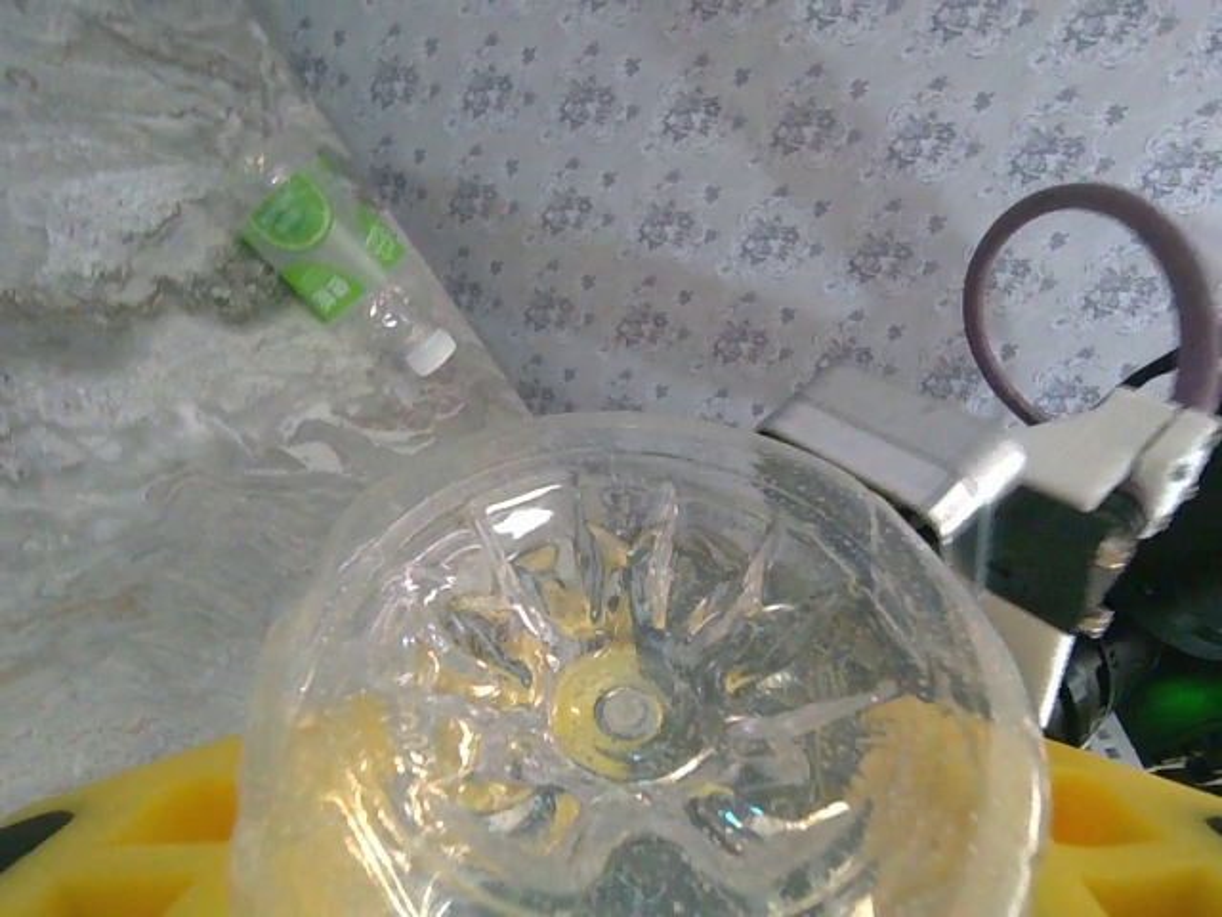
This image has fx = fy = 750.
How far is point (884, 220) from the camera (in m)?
0.575
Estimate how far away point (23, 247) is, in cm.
33.0
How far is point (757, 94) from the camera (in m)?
0.567
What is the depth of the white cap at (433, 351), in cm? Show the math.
True size: about 3.2 cm
Opposite edges: (414, 370), (451, 336)
Size in the image = sqrt((451 - 414)^2 + (370 - 336)^2) = 50 px
Depth = focal length * true size / size in the image = 750 * 3.2 / 50 = 48.0 cm
